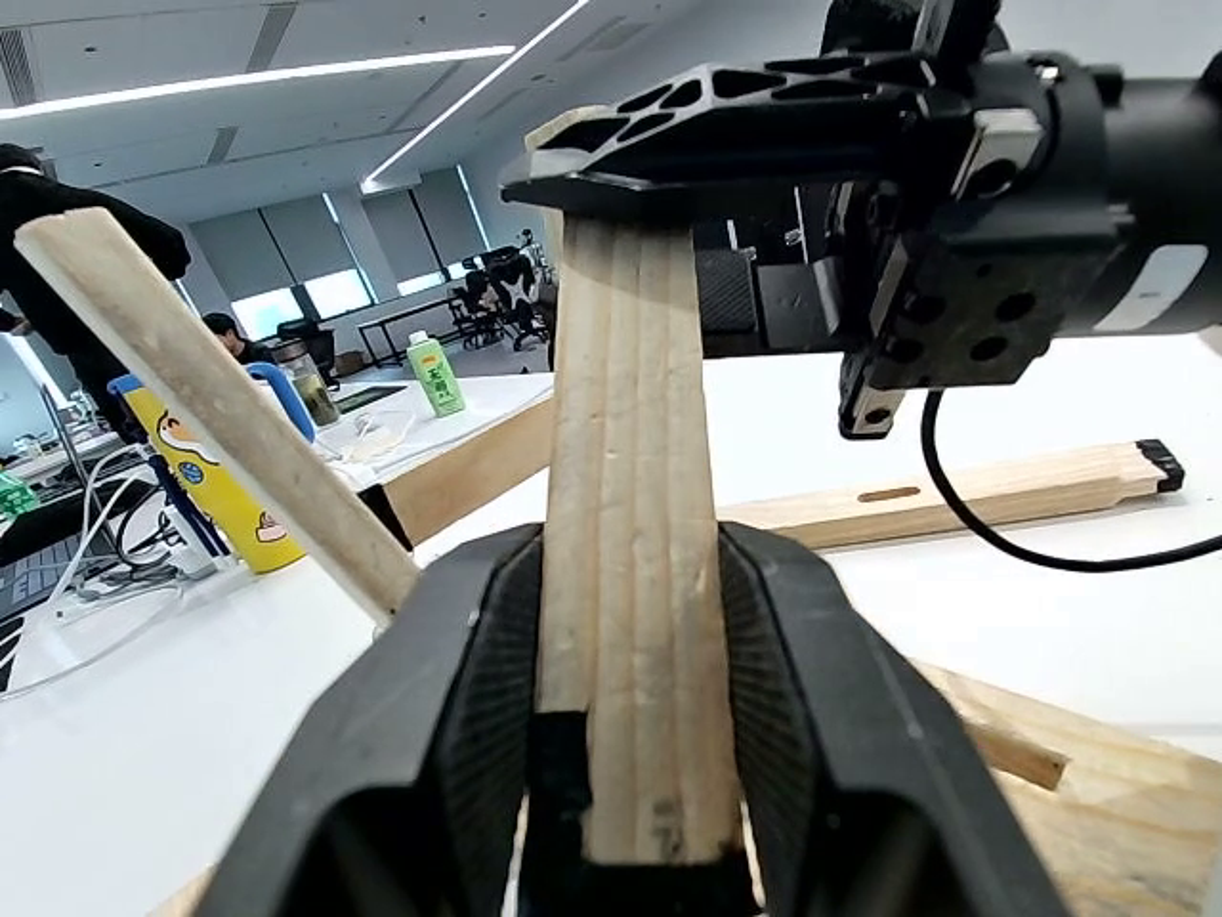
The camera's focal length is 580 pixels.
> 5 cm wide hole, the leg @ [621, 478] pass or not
yes
